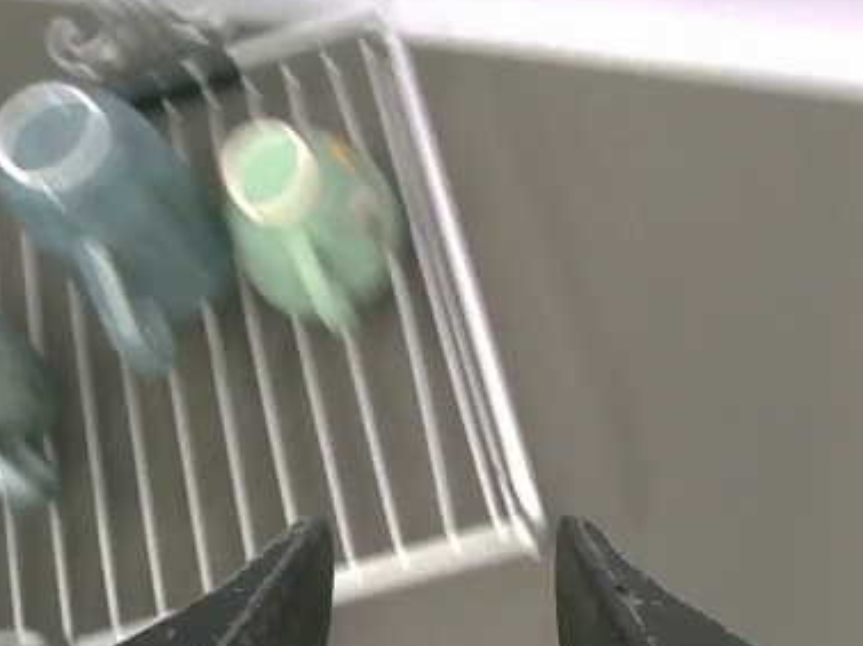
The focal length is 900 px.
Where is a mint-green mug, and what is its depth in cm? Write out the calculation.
Location: (314, 216)
Opposite edges: (270, 303), (337, 137)
Size in pixels = √((337 - 270)² + (303 - 137)²) = 179 px
Real size ≈ 8.9 cm
Depth = focal length · real size / size in pixels = 900 · 8.9 / 179 = 44.7 cm
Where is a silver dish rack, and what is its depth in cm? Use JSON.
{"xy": [381, 429], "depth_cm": 48.2}
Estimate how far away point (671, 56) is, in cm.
53.8
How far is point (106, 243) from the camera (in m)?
0.399
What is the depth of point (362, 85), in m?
0.549
